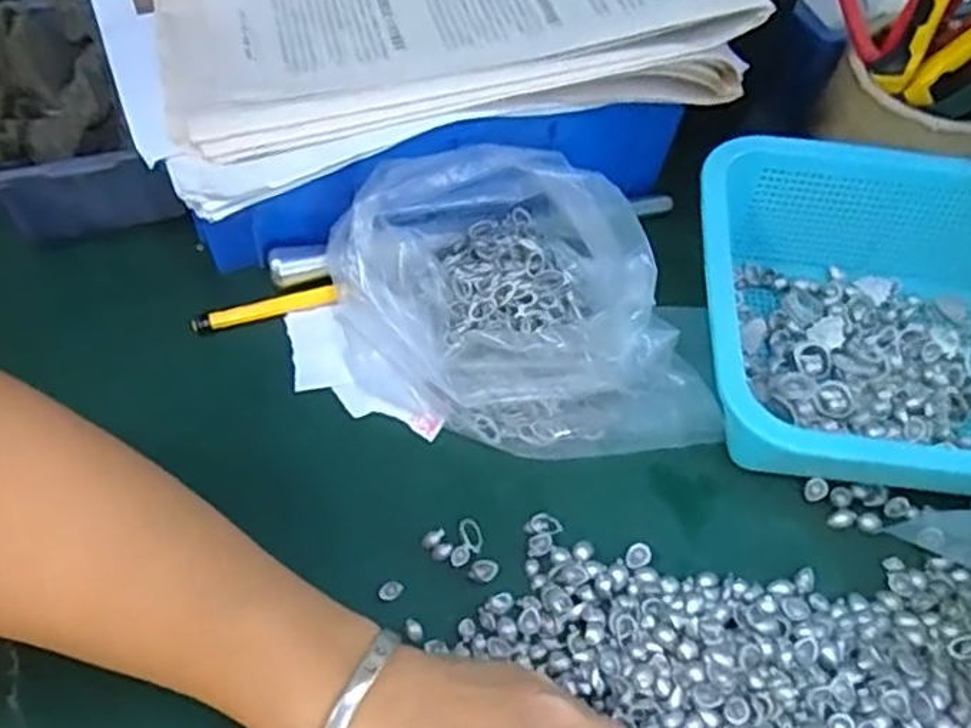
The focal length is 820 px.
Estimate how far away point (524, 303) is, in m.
0.375
